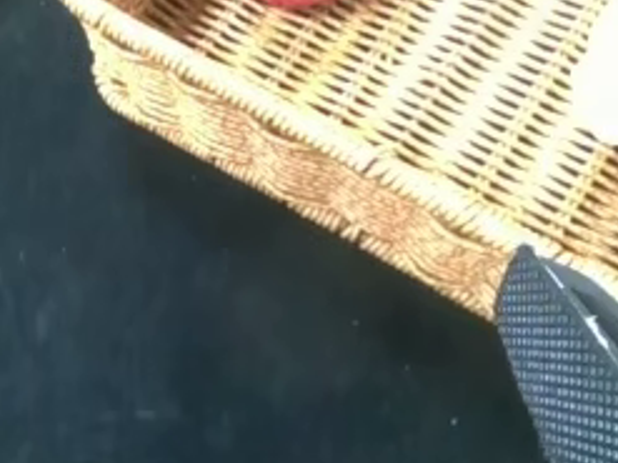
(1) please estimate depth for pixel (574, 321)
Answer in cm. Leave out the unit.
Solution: 11.2
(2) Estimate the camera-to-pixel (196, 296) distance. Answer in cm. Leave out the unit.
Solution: 29.9
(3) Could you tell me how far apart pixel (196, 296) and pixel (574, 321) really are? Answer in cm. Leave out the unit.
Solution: 20.1
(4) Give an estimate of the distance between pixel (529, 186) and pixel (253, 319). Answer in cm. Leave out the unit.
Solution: 10.8
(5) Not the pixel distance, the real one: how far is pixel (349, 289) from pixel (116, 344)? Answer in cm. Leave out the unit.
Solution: 8.7
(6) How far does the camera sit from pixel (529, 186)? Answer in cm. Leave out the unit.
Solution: 31.1
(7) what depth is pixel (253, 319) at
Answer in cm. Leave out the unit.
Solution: 29.6
